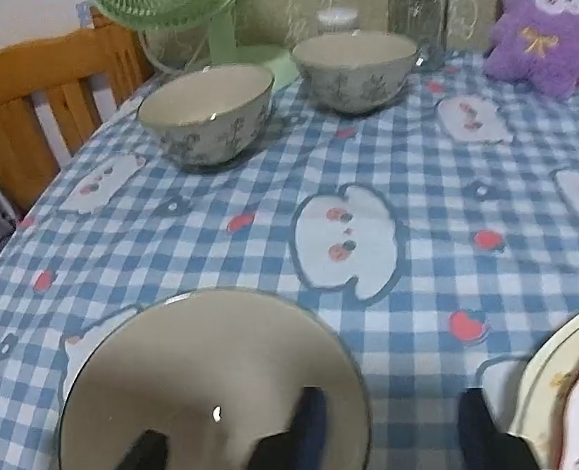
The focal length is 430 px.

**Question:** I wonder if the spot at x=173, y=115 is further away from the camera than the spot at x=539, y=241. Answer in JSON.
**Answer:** {"result": true}

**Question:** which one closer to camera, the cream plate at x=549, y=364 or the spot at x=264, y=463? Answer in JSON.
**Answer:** {"result": "spot at x=264, y=463"}

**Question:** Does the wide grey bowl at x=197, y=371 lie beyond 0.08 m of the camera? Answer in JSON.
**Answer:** {"result": true}

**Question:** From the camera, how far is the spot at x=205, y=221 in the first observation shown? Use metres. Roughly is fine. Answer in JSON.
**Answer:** {"result_m": 0.35}

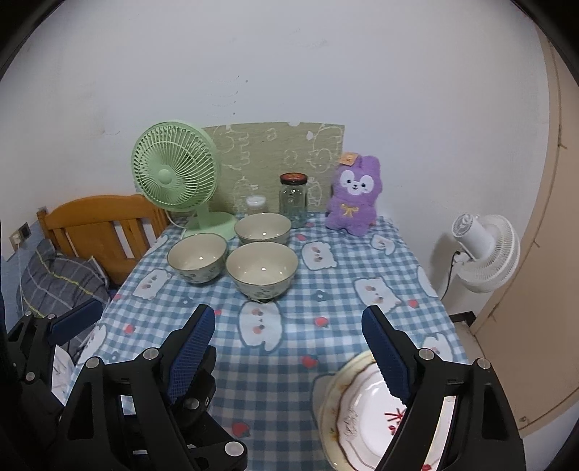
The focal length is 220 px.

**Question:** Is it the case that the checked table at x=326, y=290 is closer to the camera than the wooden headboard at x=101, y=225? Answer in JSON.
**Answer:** {"result": true}

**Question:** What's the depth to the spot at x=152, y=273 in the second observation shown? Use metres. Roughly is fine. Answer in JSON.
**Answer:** {"result_m": 0.46}

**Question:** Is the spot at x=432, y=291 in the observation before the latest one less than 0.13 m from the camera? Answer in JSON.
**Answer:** {"result": false}

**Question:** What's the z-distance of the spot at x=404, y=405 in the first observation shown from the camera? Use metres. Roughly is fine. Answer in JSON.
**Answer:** {"result_m": 0.21}

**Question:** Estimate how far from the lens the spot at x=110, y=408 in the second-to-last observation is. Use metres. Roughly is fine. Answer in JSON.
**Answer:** {"result_m": 0.17}

